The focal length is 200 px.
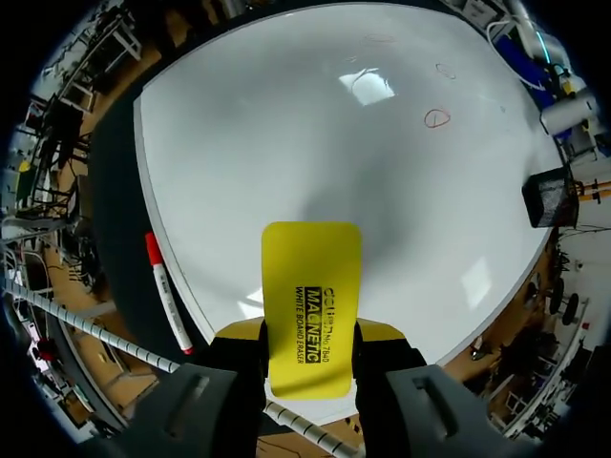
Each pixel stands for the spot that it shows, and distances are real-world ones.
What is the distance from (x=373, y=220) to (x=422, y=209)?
54mm

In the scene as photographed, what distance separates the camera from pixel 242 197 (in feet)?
0.586

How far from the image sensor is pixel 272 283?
0.085 metres

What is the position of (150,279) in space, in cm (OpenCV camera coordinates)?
(-19.1, 5.4, 17.9)

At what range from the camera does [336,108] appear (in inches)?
7.06

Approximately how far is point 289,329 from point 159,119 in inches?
11.63

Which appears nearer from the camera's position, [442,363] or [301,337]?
[301,337]

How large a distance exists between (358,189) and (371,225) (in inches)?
1.38

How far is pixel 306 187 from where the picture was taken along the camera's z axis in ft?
0.584

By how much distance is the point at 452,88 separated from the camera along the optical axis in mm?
178

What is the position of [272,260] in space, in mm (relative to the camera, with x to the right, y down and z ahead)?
(-16, 12, 85)

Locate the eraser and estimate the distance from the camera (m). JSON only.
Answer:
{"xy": [311, 301], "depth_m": 0.086}

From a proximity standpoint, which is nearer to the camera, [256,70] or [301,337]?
[301,337]

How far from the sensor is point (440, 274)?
17.5 centimetres

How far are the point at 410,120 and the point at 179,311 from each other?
337 millimetres

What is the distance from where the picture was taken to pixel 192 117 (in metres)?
0.182

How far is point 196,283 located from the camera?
0.178m
